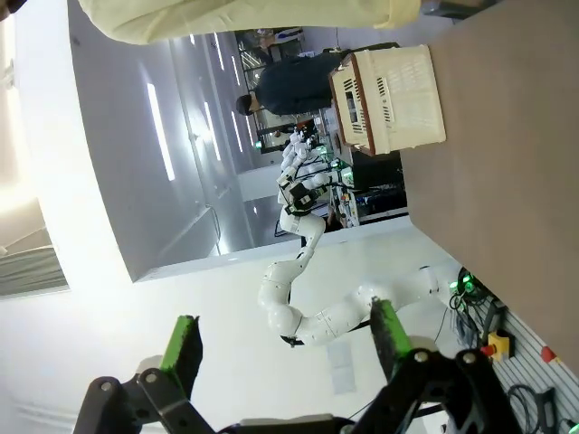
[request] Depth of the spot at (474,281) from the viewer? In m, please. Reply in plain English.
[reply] I'd estimate 0.93 m.
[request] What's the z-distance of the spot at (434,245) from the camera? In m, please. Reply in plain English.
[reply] I'd estimate 2.14 m.
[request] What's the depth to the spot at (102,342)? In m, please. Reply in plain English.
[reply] Approximately 2.48 m.
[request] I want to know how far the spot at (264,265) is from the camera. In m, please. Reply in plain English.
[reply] Depth: 2.23 m.
